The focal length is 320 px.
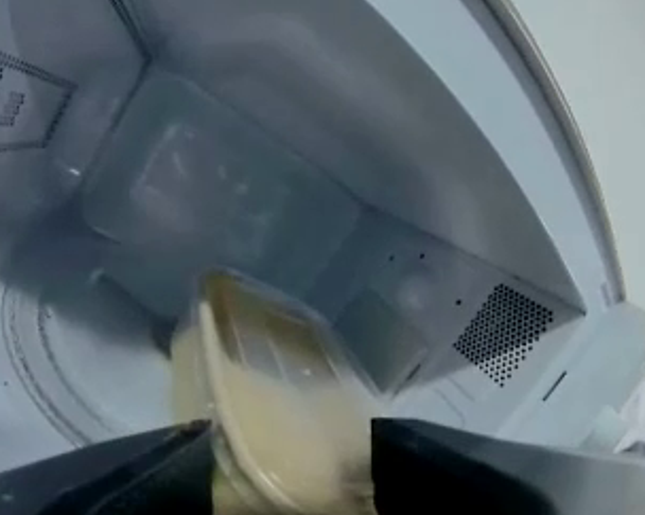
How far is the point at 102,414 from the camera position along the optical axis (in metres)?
0.111

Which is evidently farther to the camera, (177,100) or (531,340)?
(177,100)

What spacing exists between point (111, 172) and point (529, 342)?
0.372 m

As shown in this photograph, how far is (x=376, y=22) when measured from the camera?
0.223 feet

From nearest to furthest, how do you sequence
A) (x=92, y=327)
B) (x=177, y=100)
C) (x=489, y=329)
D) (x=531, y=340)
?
(x=92, y=327) → (x=531, y=340) → (x=489, y=329) → (x=177, y=100)

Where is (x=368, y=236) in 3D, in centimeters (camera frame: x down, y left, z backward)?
(-2.3, -5.1, -35.4)

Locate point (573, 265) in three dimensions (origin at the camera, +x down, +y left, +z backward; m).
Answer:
(0.003, -0.117, -0.131)

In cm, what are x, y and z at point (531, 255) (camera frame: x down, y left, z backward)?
(-0.1, -10.5, -14.9)

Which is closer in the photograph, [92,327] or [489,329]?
[92,327]

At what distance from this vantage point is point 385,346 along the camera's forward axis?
0.871 feet

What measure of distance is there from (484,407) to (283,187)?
274 mm

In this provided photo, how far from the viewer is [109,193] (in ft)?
0.899

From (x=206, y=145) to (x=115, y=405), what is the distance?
10.13 inches

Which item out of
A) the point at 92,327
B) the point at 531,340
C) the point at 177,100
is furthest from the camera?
the point at 177,100

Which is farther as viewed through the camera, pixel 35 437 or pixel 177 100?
pixel 177 100

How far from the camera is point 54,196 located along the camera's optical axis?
217 millimetres

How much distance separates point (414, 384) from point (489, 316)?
0.073 metres

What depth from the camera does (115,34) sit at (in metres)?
0.149

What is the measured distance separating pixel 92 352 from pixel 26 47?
158 millimetres

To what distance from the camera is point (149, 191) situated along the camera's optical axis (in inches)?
11.48

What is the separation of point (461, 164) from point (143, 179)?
28.9 centimetres

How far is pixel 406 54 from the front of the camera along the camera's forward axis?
0.074 m

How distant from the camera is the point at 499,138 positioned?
0.089 metres
